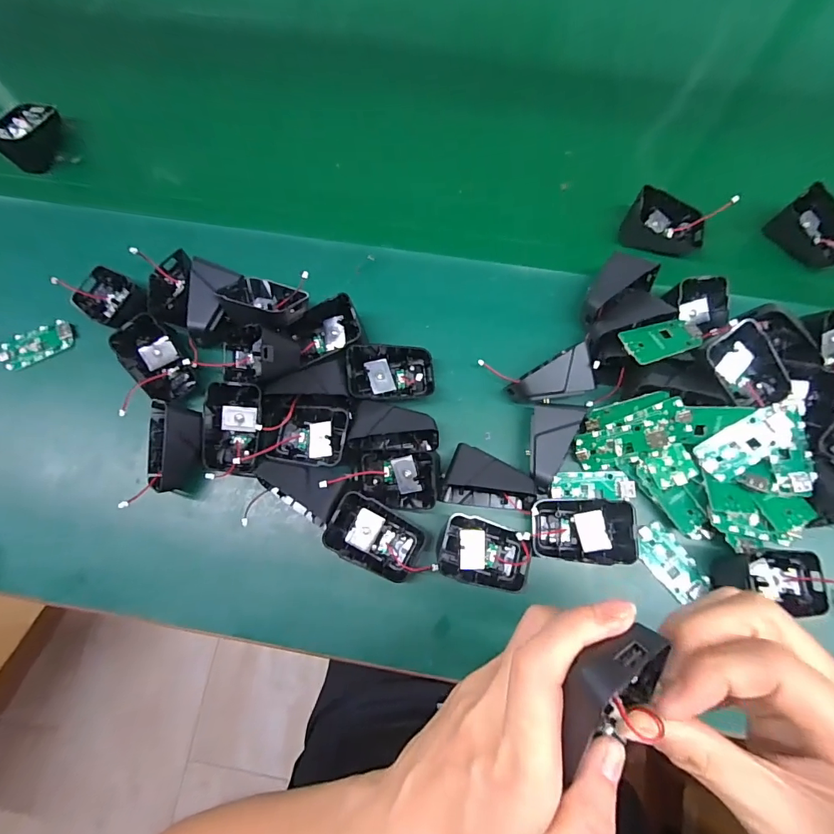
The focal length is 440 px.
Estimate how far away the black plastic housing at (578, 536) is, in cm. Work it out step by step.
Edge pixels: (531, 532), (636, 532)
Physical size ≈ 7.8 cm
Size in the image = 636 - 531 = 105 px
Distance = focal length * physical size / size in the image = 440 * 7.8 / 105 = 32.7 cm
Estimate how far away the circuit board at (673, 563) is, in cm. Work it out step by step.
Edge pixels: (641, 525), (695, 600)
Physical size ≈ 7.0 cm
Size in the image = sqrt((695 - 641)^2 + (600 - 525)^2) = 92 px
Distance = focal length * physical size / size in the image = 440 * 7.0 / 92 = 33.5 cm
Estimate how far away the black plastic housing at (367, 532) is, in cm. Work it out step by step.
Edge pixels: (326, 524), (416, 569)
Physical size ≈ 7.4 cm
Size in the image = sqrt((416 - 326)^2 + (569 - 524)^2) = 101 px
Distance = focal length * physical size / size in the image = 440 * 7.4 / 101 = 32.2 cm
